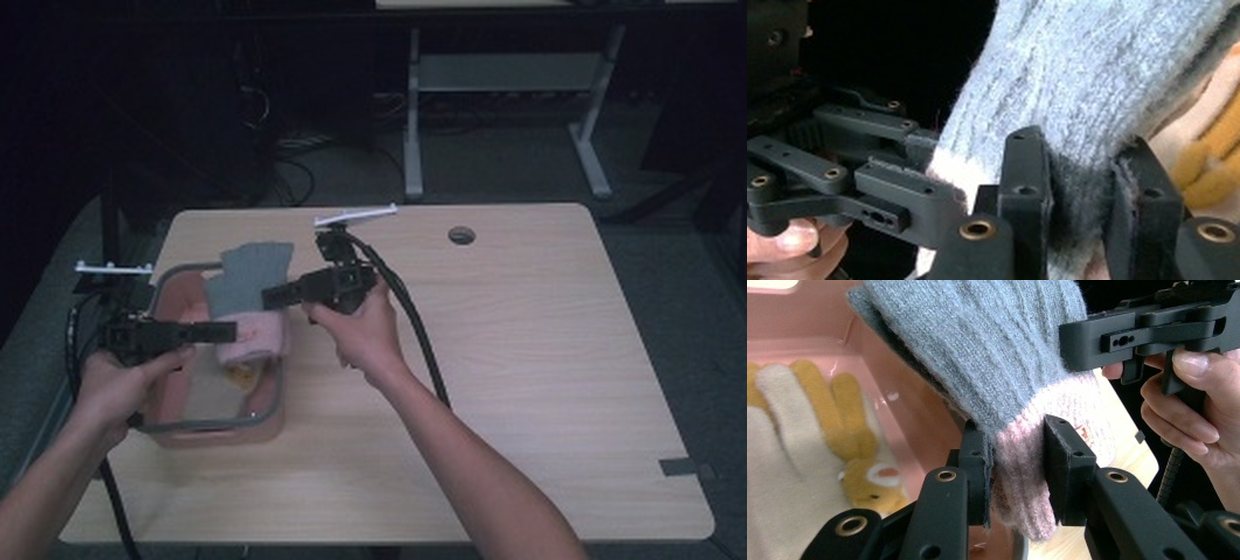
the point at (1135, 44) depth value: 85 mm
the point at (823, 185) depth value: 152 mm
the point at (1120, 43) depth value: 88 mm
